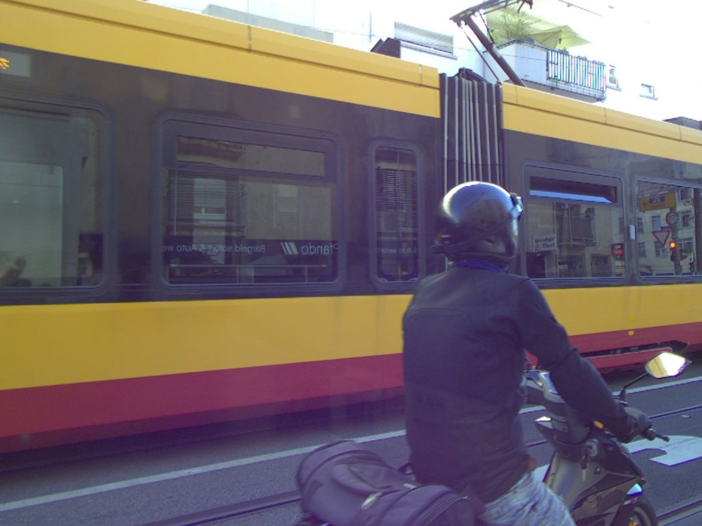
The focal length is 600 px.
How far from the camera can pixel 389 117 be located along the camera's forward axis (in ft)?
17.6

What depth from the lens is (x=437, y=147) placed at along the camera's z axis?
18.3 feet

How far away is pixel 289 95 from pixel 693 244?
32.2 feet

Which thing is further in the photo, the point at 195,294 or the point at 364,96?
the point at 364,96

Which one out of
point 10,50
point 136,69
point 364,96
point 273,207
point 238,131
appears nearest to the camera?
point 10,50

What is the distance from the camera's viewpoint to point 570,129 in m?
6.61

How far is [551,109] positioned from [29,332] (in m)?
5.40

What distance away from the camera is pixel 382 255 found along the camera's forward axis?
5.61 feet

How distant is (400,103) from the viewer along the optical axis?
17.7 ft

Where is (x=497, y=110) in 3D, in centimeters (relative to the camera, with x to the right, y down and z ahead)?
(153, -153, 612)

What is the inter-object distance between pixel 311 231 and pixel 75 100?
82.0 inches

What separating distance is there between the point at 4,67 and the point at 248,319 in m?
2.27

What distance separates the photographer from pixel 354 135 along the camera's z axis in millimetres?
5087

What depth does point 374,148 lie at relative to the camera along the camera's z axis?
5.29 m

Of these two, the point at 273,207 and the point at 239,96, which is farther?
the point at 273,207

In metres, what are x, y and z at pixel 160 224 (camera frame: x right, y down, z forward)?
(-1.33, -0.26, 4.26)

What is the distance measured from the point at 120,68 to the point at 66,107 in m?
0.45

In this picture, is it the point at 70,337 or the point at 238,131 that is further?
the point at 238,131

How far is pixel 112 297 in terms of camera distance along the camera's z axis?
421cm

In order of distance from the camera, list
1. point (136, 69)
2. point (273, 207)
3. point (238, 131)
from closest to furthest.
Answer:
1. point (136, 69)
2. point (238, 131)
3. point (273, 207)

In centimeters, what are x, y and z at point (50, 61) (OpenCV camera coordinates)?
(-197, -128, 404)

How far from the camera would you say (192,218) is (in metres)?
4.46

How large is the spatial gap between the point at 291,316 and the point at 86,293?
4.88 feet
